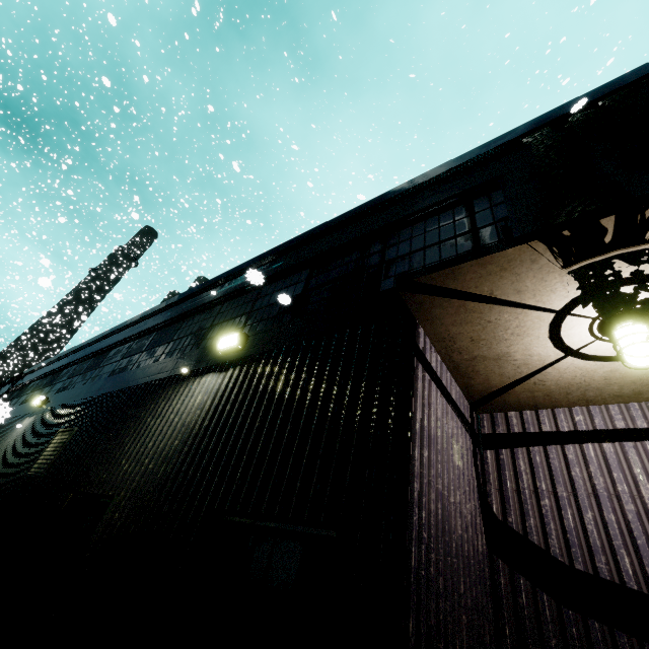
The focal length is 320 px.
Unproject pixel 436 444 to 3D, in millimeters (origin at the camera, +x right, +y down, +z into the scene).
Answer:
(993, 1065, 2877)

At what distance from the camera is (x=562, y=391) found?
360 centimetres

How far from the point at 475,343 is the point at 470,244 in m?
1.19

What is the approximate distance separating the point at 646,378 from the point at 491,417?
158 centimetres

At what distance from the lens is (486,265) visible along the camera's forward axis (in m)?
2.60

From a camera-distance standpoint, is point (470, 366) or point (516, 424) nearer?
point (470, 366)

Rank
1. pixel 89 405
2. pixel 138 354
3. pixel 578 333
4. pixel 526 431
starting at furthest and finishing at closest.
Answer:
1. pixel 138 354
2. pixel 89 405
3. pixel 526 431
4. pixel 578 333

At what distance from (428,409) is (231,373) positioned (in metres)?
2.83

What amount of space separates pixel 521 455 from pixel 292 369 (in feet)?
9.30

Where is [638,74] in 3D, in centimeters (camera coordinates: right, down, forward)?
(341, -272, 353)

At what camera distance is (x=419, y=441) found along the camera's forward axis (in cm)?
258

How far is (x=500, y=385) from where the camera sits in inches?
148

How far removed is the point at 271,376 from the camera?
4.02 meters

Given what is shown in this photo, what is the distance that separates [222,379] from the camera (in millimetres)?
4656

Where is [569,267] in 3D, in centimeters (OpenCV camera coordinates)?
(186, -43, 246)

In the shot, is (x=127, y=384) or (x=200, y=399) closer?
(x=200, y=399)

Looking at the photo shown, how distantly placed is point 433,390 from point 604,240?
176cm

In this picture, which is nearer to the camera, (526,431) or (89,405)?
(526,431)

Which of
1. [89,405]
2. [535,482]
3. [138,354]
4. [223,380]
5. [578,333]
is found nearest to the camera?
[578,333]

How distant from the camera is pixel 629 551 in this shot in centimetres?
284

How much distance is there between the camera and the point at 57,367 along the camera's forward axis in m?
12.3

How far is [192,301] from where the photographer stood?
7941 millimetres

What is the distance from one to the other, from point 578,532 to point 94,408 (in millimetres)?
8317
